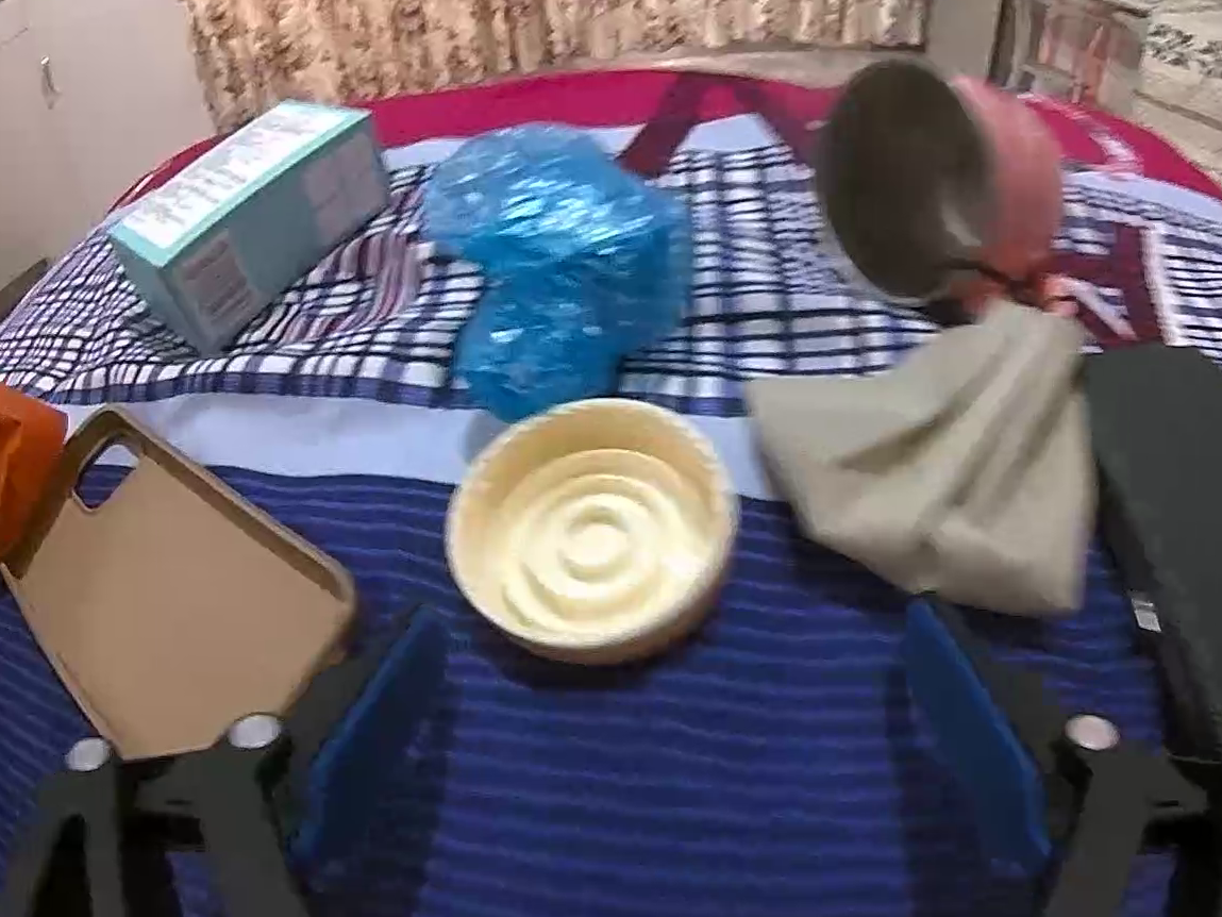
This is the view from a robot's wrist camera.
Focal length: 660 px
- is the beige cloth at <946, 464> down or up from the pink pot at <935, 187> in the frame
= down
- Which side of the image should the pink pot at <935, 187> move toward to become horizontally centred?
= left
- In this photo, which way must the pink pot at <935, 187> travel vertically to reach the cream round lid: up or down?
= down
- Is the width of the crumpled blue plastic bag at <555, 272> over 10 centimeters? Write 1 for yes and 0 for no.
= 0
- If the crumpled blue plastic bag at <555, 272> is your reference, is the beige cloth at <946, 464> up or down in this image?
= down
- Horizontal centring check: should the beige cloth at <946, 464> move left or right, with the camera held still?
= left
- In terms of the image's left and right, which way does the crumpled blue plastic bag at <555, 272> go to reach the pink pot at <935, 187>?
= right
